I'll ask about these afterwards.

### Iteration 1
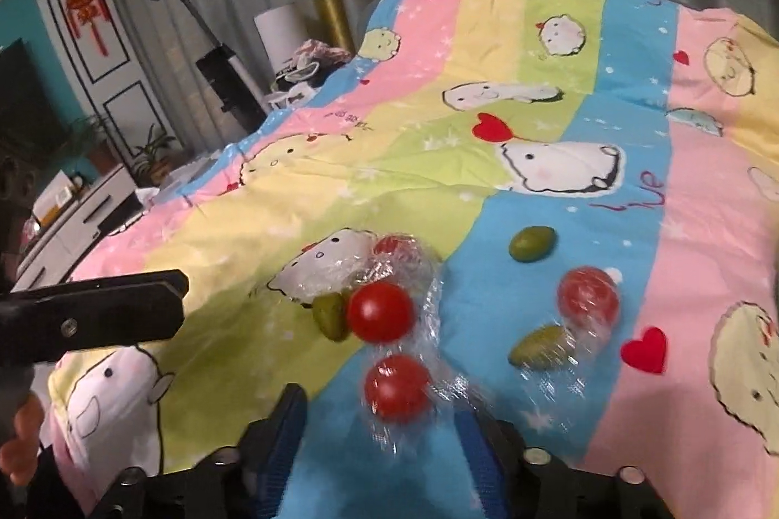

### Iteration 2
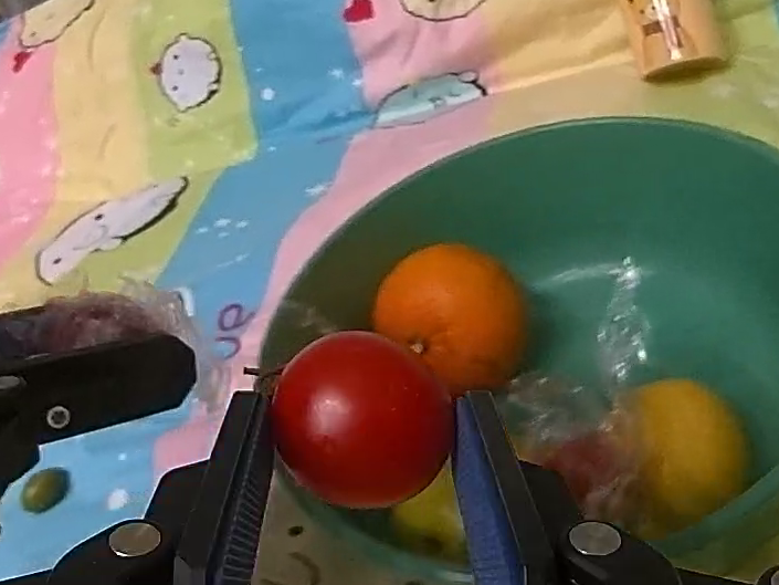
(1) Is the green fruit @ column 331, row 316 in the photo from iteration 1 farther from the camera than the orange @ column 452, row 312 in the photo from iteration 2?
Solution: no
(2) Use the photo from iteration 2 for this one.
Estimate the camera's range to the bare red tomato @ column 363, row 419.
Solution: 11.0 cm
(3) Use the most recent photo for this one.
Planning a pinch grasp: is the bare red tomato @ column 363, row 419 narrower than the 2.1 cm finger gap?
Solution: no
